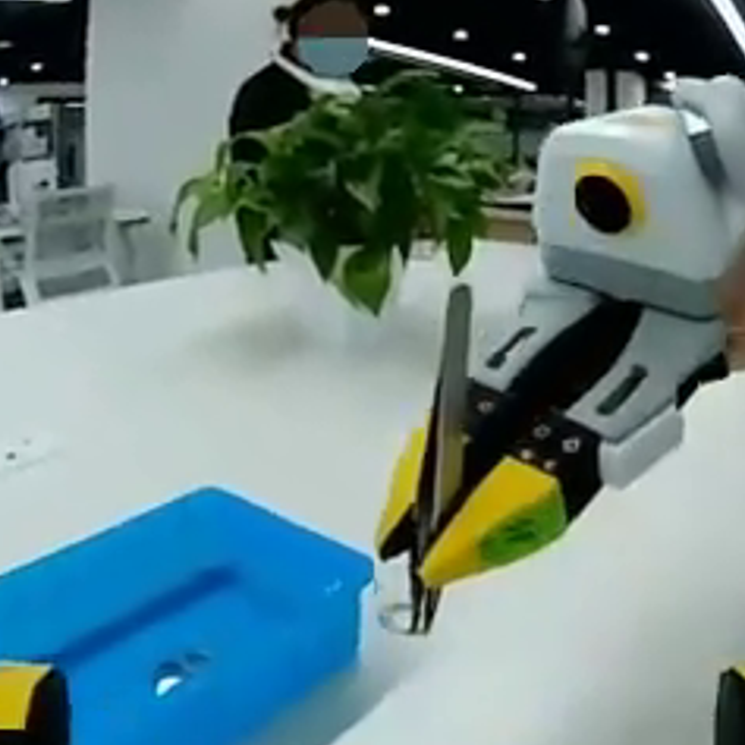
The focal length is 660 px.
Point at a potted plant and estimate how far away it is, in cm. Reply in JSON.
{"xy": [391, 165], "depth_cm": 69.6}
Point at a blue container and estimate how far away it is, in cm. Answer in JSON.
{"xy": [190, 620], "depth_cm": 31.9}
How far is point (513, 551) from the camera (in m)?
0.20
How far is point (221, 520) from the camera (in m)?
0.35
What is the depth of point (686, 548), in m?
0.40
